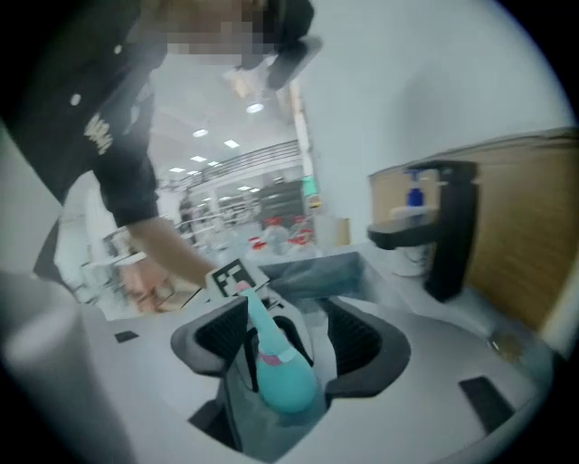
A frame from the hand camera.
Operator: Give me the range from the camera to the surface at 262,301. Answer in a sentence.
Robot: Its depth is about 18.4 cm.
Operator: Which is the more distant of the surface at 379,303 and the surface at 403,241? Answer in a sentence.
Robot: The surface at 379,303 is further.
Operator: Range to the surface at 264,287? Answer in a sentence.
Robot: The surface at 264,287 sits about 20.1 cm away.
